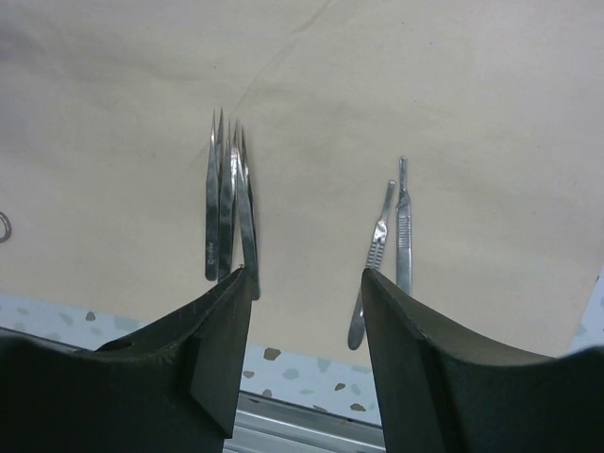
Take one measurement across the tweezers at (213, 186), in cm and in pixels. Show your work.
Physical size ≈ 11.8 cm
Endpoints: (209, 279), (216, 126)
Size in the image = √((216 - 209)² + (279 - 126)²) = 153 px
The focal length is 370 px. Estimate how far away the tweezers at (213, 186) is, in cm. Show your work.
Distance from the camera = focal length · physical size / size in the image = 370 · 11.8 / 153 = 28.5 cm
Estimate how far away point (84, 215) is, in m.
0.295
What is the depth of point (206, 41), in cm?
24.6
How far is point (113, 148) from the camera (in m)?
0.276
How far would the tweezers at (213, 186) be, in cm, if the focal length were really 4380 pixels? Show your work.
Distance from the camera = focal length · physical size / size in the image = 4380 · 11.8 / 153 = 337.8 cm
